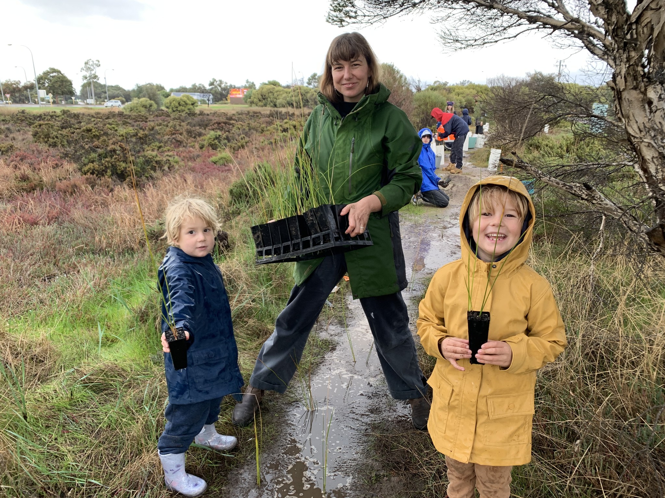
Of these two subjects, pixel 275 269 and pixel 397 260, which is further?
pixel 275 269

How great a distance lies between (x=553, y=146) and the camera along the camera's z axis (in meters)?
9.84

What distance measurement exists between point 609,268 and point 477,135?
16.3m

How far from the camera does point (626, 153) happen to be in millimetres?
2500

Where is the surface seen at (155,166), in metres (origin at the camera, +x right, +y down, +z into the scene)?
(-4.89, -2.28, 11.49)

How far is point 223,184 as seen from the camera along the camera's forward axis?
8484 mm

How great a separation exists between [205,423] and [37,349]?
1482mm

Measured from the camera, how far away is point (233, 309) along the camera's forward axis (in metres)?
3.36

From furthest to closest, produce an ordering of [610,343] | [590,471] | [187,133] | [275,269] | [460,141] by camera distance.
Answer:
1. [187,133]
2. [460,141]
3. [275,269]
4. [610,343]
5. [590,471]

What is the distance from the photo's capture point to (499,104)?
219 inches

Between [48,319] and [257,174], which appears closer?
[48,319]

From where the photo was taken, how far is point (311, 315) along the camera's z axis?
2.28 m

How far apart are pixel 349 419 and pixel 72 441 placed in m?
1.42

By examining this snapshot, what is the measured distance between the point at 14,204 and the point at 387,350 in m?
7.55

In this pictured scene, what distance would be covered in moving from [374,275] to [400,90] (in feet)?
51.9

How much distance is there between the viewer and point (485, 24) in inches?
179

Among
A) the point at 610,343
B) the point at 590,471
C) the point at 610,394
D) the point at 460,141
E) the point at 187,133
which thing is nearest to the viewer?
the point at 590,471

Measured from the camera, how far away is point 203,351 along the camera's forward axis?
1804mm

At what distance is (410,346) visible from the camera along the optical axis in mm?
2277

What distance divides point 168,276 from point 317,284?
0.77 m

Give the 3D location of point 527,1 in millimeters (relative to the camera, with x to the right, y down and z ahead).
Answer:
(1824, -2319, 3889)

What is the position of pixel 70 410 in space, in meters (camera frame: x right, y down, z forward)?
(-1.42, 0.88, 2.26)
